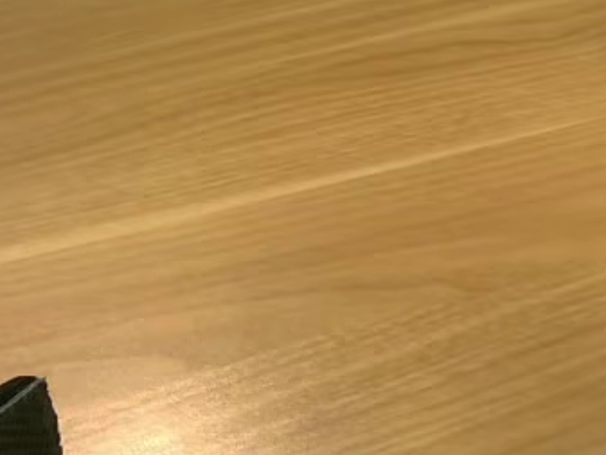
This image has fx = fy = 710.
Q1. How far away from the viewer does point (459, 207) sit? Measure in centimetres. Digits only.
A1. 29.3

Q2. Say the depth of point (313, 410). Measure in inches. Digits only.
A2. 9.5

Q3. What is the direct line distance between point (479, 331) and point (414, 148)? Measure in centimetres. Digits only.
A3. 10.5

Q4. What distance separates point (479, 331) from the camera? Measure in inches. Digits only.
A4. 9.9

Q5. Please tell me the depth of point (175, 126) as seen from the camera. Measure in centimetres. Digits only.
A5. 36.3

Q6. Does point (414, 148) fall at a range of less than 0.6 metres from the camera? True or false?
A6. True.

